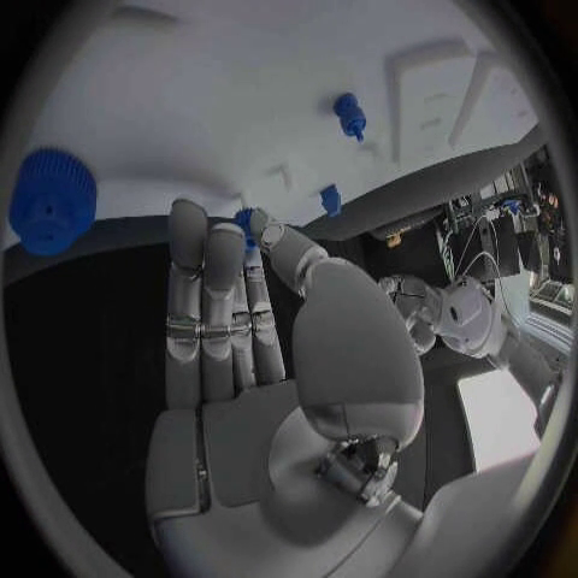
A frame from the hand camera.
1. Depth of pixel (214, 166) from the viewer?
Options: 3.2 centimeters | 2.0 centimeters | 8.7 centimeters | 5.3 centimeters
8.7 centimeters
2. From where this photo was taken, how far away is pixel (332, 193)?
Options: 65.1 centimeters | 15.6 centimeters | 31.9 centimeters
15.6 centimeters
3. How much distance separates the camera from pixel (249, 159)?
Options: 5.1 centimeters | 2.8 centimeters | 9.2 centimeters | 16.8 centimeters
9.2 centimeters
